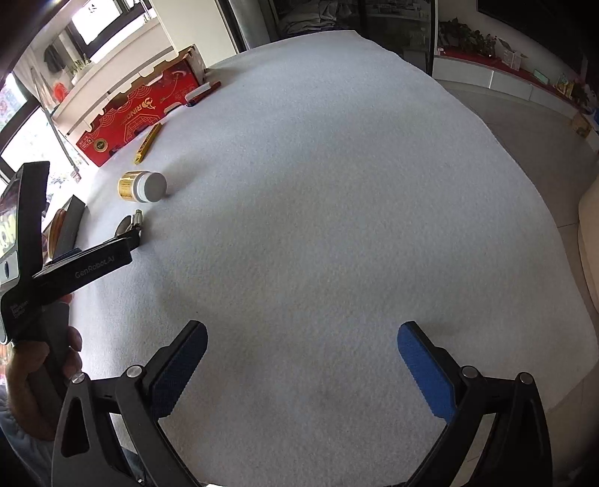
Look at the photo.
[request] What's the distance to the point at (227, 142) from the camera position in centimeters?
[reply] About 21.9 cm.
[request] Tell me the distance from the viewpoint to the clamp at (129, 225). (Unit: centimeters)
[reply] About 18.5 cm.
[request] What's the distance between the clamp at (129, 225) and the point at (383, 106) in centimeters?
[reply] About 29.2 cm.
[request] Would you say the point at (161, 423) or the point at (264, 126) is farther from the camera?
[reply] The point at (264, 126).
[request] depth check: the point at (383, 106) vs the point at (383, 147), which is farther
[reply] The point at (383, 106).
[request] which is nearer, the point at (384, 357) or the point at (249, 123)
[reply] The point at (384, 357).
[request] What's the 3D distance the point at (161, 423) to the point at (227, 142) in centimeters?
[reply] About 26.8 cm.
